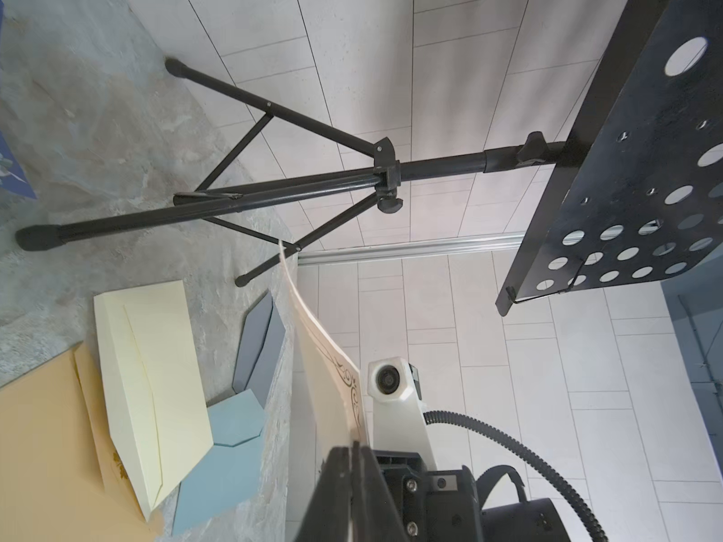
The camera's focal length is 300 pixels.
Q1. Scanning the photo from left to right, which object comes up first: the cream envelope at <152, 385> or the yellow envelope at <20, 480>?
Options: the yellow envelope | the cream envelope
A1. the yellow envelope

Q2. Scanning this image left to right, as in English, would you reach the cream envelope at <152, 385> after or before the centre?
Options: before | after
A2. before

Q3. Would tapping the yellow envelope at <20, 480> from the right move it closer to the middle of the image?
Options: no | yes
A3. no

